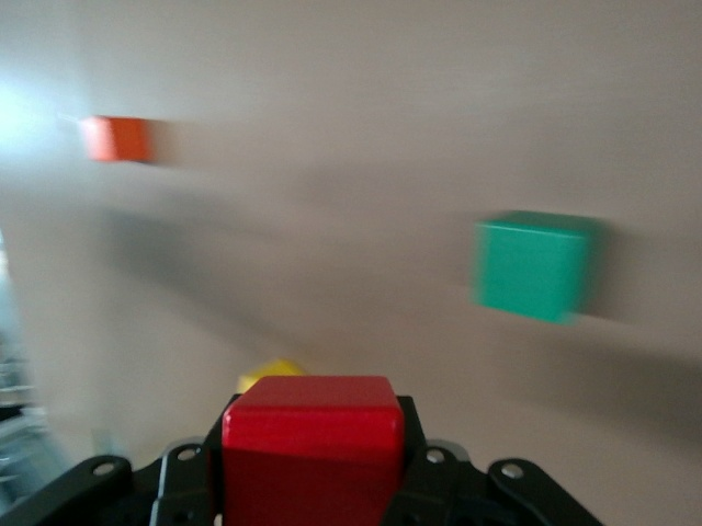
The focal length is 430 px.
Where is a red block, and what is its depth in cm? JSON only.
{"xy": [313, 444], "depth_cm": 12.1}
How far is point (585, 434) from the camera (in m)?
0.266
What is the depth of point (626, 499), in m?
0.259
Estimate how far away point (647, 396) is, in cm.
23.9
